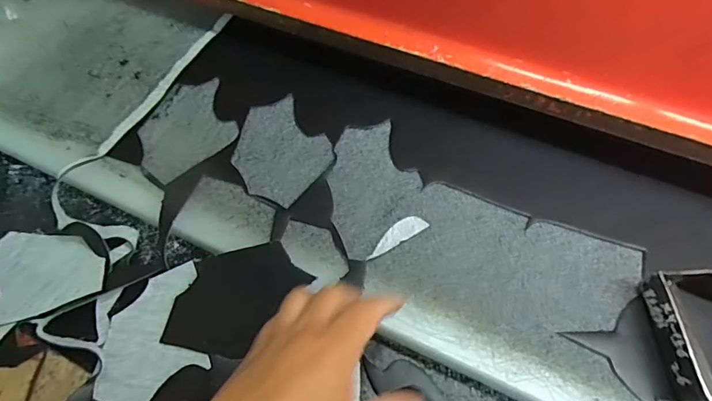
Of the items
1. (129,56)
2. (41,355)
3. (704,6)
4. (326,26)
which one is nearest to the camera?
(704,6)

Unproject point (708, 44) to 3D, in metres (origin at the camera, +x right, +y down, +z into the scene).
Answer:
(0.273, -0.120, 0.332)

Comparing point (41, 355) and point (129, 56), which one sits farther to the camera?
point (129, 56)

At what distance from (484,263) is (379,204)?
11.2cm

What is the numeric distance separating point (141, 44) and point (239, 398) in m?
0.471

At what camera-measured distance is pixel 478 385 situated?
0.371 meters

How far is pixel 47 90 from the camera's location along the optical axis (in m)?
0.493

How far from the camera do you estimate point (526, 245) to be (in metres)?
0.398

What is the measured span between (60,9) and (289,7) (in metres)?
0.315

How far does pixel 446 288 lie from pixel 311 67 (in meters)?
0.290

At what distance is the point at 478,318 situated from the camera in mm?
365

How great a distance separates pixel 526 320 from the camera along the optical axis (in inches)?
14.31

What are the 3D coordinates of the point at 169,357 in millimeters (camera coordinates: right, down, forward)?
(-163, 137, 375)

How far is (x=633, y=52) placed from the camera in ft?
1.199

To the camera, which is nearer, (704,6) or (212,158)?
(704,6)

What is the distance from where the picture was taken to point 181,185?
43.2 centimetres

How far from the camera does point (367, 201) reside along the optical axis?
42.6 cm

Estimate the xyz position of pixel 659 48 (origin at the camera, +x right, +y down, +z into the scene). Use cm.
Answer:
(25.0, -12.5, 35.3)

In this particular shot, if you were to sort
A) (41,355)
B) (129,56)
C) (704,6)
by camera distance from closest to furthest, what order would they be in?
(704,6) → (41,355) → (129,56)

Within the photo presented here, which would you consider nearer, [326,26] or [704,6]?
[704,6]

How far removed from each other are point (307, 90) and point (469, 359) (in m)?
0.324

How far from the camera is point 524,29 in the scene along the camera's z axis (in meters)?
0.388

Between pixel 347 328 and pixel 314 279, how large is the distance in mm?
125
